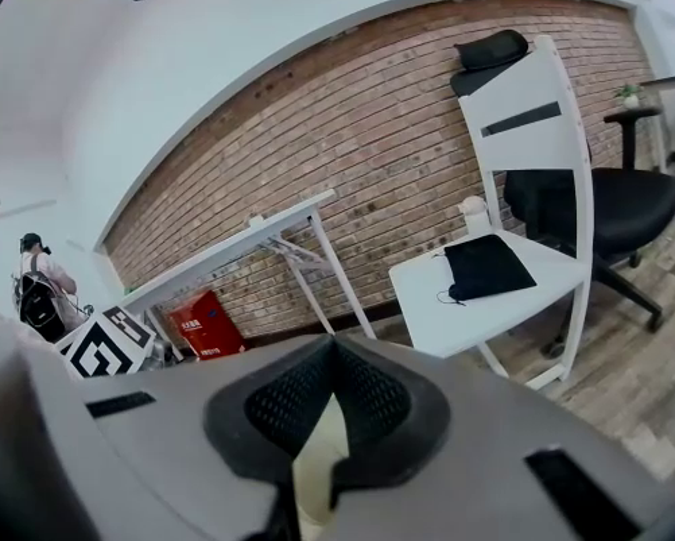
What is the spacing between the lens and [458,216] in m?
0.837

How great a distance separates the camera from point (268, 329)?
51.86 inches

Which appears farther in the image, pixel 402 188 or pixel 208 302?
pixel 208 302

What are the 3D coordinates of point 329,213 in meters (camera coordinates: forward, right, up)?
(0.933, -0.039, 0.267)

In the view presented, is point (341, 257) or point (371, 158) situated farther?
point (341, 257)

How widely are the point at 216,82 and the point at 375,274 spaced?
4.000 ft

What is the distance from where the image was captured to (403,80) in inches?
24.37

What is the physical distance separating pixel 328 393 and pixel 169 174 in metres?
1.521

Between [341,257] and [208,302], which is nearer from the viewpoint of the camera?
[341,257]

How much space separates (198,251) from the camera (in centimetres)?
116.7

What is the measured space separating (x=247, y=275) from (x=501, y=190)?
1.431m

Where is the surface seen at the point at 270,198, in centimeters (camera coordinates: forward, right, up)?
(94.7, -34.1, 35.1)

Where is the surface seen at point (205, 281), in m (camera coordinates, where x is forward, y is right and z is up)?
(1.250, -0.889, -0.095)

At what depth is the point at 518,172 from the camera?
0.466 meters

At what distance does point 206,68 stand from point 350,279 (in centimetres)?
130.0

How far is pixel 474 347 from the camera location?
0.686m

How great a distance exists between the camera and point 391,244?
94.9cm

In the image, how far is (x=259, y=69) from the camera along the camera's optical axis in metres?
0.602

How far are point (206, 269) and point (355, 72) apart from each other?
0.958 m

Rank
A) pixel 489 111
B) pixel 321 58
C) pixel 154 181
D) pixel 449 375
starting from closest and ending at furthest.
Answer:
pixel 449 375
pixel 489 111
pixel 321 58
pixel 154 181

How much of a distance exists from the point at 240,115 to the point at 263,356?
1157mm

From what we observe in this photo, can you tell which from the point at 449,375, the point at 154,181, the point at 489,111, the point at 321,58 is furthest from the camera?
the point at 154,181

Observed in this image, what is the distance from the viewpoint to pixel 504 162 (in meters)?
0.381
